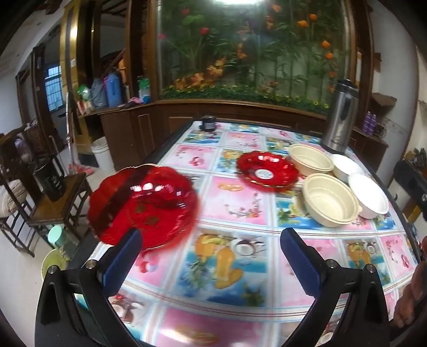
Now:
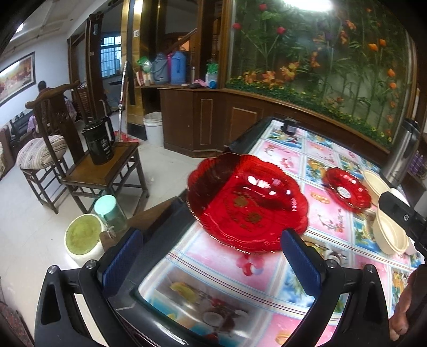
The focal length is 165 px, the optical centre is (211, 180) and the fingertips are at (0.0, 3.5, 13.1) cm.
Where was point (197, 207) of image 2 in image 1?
[97, 221]
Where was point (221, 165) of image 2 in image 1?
[120, 180]
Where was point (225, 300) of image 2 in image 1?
[124, 294]
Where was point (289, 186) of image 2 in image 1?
[179, 184]
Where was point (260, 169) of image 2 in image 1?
[154, 174]
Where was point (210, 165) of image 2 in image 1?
[108, 184]
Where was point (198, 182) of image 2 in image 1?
[98, 201]
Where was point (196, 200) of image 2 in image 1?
[96, 217]
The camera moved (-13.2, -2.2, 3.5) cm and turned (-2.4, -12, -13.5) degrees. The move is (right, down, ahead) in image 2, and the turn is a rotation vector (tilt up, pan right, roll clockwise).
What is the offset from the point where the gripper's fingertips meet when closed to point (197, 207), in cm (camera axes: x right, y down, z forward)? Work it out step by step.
In image 1: (97, 221)
Lens distortion: too large to triangulate
Estimated depth ≈ 23.3 cm
Right of the camera = (x - centre x) × depth / focal length = (197 - 211) × 23.3 / 165 = -2.0 cm
Down from the camera = (y - centre y) × depth / focal length = (207 - 180) × 23.3 / 165 = 3.8 cm
From the fingertips = (right, down, depth) - fingertips = (-2.0, 3.8, 23.3) - (0.0, 3.5, 13.1) = (-2.0, 0.3, 10.2) cm
Is that point where the fingertips would close? no
